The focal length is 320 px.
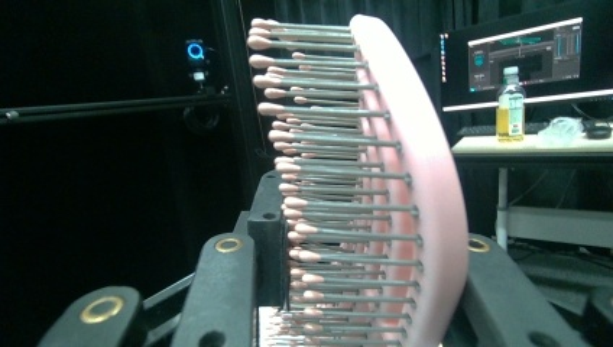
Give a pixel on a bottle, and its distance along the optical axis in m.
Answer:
[509, 104], 1.037 m

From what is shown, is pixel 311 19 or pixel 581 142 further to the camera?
pixel 311 19

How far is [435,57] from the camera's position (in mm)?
1387

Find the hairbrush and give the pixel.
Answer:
(411, 180)

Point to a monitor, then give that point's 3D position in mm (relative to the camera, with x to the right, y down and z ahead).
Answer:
(524, 62), at (859, -435, 1227)

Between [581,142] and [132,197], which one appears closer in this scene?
[581,142]

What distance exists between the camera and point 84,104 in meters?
0.951

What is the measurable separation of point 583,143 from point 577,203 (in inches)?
29.00

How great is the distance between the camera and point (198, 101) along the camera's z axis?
124.9 centimetres

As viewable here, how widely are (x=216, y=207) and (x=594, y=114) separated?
155.9cm

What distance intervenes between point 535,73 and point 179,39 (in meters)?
1.399

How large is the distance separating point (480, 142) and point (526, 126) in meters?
0.207

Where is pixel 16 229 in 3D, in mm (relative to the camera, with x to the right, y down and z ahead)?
(-823, 159, 889)

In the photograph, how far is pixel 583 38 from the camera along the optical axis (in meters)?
1.123

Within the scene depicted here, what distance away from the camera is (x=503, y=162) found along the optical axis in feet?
2.916

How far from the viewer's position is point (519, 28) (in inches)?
47.45

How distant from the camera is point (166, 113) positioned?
1209 millimetres

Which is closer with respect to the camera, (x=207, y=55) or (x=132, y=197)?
(x=132, y=197)

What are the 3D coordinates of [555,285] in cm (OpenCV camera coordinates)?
(116.7, 52.4, 145.5)

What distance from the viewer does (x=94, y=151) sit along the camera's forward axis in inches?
40.23
